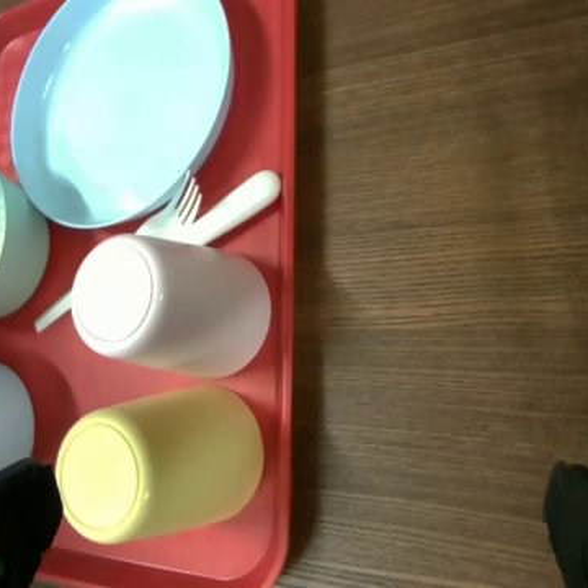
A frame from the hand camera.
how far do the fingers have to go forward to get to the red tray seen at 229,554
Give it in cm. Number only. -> 13.0
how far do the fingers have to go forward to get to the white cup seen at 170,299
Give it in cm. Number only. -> 13.7
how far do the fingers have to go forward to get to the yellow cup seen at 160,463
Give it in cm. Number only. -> 10.1
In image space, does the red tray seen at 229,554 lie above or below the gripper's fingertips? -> below
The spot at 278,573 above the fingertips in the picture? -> no
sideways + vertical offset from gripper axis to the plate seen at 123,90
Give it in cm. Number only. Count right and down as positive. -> (-12.7, -4.7)
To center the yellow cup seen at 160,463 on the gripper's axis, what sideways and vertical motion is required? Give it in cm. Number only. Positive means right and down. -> (-6.0, 8.7)
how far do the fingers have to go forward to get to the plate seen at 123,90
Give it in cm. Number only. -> 32.0
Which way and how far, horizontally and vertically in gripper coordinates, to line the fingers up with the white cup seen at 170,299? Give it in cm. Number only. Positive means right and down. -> (-5.8, 2.8)
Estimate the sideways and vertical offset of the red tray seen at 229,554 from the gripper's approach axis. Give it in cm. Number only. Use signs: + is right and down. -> (-4.0, 17.8)
